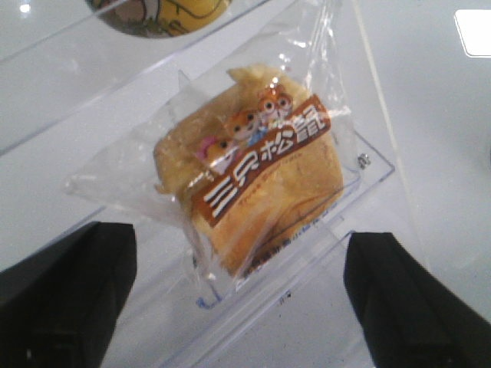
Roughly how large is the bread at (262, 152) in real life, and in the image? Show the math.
Real size ≈ 6.8 cm
Endpoints: (188, 215), (321, 103)
Size in the image = sqrt((321 - 188)^2 + (215 - 103)^2) = 174 px
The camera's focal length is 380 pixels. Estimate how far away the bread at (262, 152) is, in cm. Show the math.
Distance from the camera = focal length * real size / size in the image = 380 * 6.8 / 174 = 14.9 cm
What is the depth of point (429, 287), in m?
0.084
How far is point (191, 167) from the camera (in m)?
0.141
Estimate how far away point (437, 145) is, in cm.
34.9
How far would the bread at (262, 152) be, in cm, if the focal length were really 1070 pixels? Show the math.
Distance from the camera = focal length * real size / size in the image = 1070 * 6.8 / 174 = 41.8 cm
